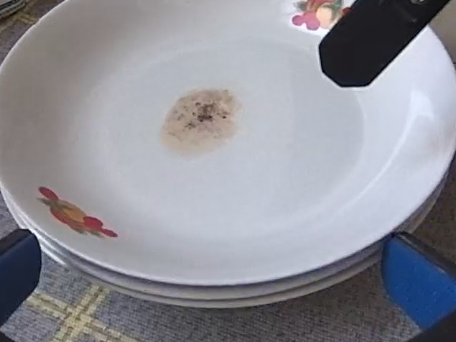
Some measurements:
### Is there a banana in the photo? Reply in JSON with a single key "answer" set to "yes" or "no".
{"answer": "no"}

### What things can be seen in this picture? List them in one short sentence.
There is a stack of white plates with floral decorations, a brownish speckled stain on the top one, a patterned cloth, and black and blue parts of the gripper.

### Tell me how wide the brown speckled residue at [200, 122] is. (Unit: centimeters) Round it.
3 cm.

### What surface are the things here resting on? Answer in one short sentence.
They are on a grey cloth with a yellowish line pattern.

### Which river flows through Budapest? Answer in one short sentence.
The Danube flows through Budapest.

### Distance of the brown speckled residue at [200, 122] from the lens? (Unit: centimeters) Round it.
22 cm.

